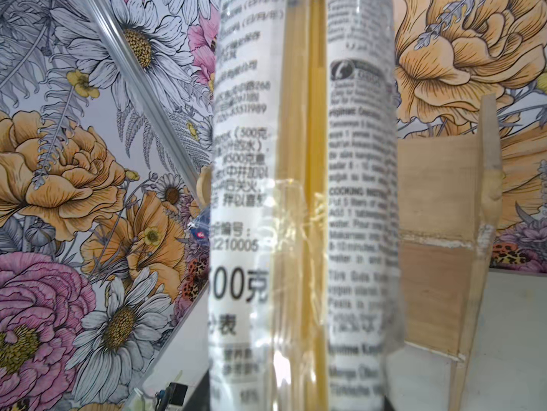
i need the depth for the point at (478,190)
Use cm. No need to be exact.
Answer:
24 centimetres from the camera.
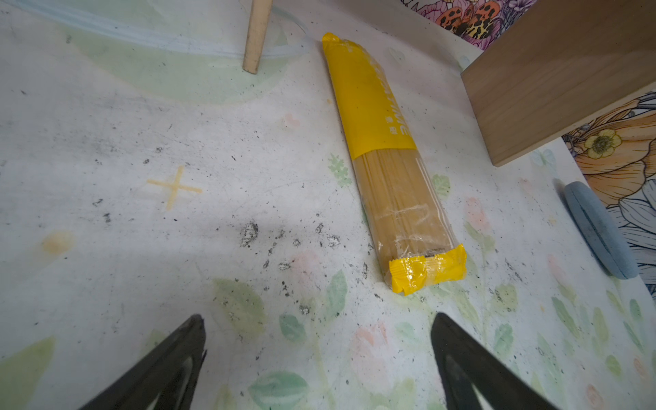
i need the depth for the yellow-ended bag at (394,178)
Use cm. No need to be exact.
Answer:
22 centimetres from the camera.
